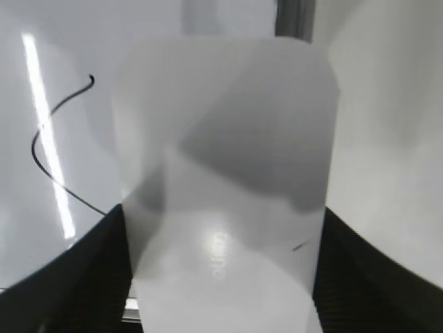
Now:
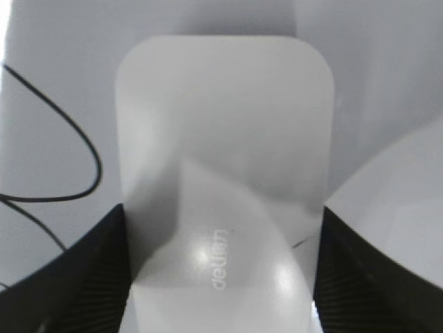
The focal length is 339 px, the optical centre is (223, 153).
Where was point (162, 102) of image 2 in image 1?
out of view
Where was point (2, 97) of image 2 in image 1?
out of view
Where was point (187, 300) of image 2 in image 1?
out of view
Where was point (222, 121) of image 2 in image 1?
out of view
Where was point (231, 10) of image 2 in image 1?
out of view
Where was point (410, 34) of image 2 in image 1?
out of view
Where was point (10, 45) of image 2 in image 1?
out of view
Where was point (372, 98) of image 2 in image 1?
out of view
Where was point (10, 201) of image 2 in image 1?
out of view
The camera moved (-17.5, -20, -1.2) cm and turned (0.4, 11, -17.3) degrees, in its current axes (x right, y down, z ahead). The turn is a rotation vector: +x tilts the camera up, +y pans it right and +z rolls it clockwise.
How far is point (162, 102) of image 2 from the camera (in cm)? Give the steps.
In image 1: out of view, so can't triangulate
Estimated depth ~ 9.6 cm
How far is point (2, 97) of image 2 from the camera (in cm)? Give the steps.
In image 1: out of view, so can't triangulate
Estimated depth ~ 12.0 cm
